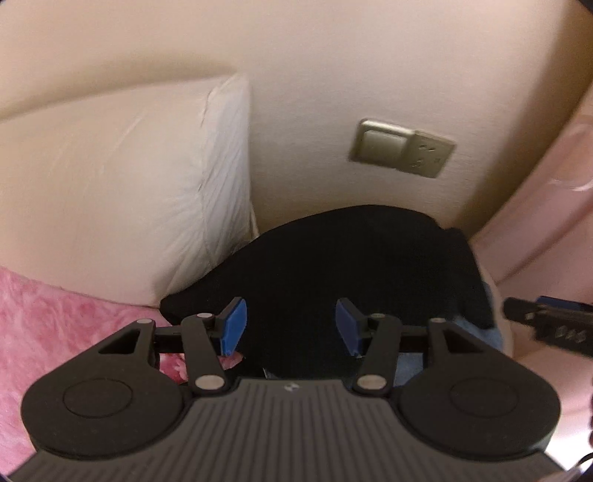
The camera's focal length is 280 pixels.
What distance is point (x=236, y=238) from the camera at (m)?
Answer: 0.466 m.
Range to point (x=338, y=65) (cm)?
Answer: 31.0 cm.
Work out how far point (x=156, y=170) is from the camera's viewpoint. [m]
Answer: 0.258 m.
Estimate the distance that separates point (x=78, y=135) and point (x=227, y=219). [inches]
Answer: 9.6 in.
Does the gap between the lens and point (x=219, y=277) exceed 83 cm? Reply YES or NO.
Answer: NO.
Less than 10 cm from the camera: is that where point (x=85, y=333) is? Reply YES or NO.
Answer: NO.
